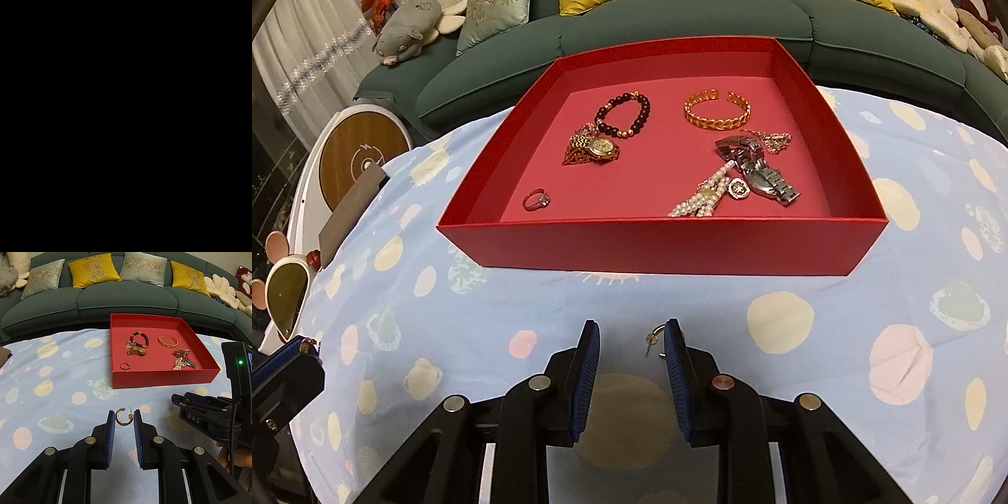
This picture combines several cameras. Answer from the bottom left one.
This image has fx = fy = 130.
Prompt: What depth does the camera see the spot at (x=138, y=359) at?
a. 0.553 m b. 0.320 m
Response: b.

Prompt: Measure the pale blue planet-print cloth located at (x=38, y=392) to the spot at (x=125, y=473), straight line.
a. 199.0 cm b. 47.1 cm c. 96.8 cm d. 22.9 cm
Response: d.

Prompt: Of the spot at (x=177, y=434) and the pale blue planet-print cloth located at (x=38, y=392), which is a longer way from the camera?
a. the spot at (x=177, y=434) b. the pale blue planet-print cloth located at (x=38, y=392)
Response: b.

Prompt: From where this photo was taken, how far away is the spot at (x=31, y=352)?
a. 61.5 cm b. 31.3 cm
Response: b.

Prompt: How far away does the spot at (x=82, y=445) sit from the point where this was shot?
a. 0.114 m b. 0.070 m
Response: b.

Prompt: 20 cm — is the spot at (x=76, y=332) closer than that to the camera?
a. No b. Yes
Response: a.

